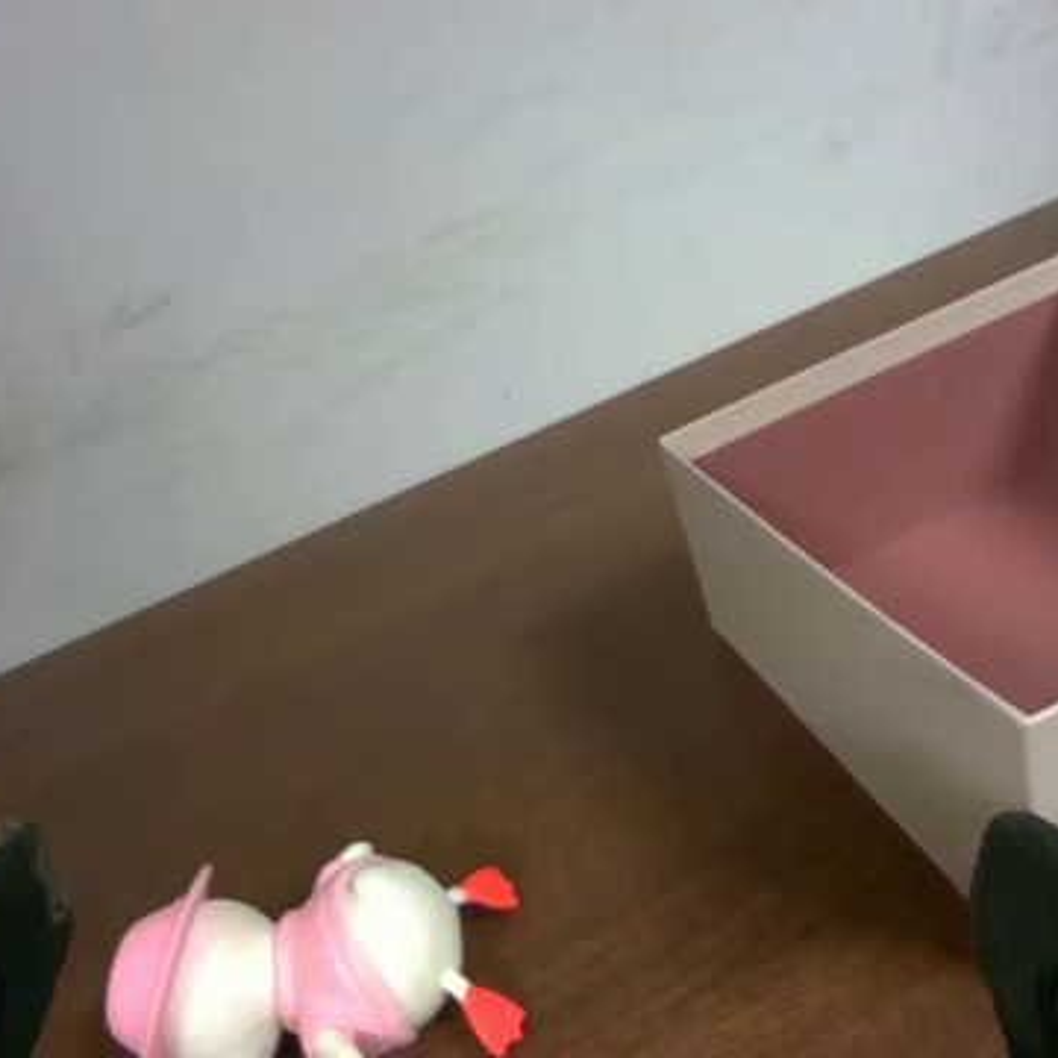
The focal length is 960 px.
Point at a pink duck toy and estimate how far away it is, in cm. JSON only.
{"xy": [342, 974], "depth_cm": 26.9}
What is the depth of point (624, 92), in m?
0.580
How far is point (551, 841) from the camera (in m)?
0.336
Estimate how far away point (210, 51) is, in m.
0.511
